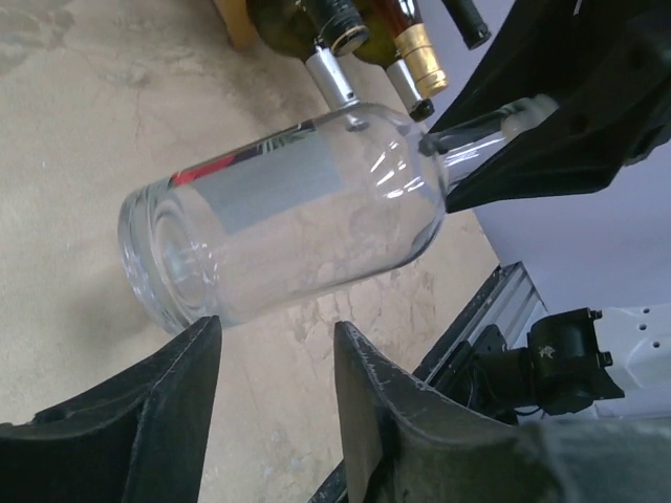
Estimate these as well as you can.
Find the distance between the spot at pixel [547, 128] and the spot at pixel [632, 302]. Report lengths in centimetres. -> roughly 62.5 centimetres
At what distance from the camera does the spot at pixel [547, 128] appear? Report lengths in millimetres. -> roughly 204 millimetres
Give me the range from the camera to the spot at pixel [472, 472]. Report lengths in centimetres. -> roughly 4.5 centimetres
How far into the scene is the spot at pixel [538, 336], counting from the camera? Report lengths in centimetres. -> roughly 48.3 centimetres
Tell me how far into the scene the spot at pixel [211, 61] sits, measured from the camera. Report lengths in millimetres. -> roughly 430 millimetres
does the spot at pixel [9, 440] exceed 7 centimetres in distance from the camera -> nope
